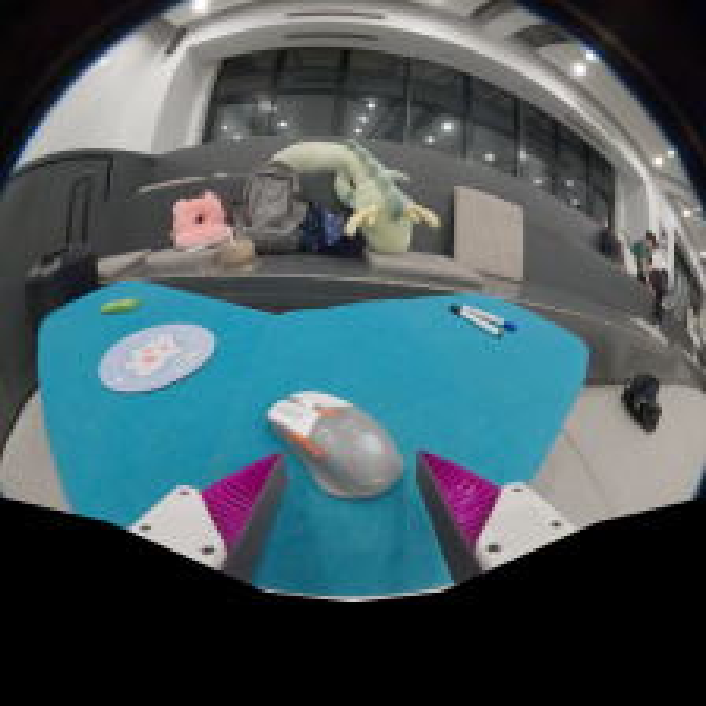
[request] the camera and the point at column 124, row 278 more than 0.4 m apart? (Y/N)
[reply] Y
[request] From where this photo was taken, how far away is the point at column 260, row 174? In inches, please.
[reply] 39.5
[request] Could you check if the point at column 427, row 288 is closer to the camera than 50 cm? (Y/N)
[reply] N
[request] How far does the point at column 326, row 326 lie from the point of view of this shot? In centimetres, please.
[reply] 46.9
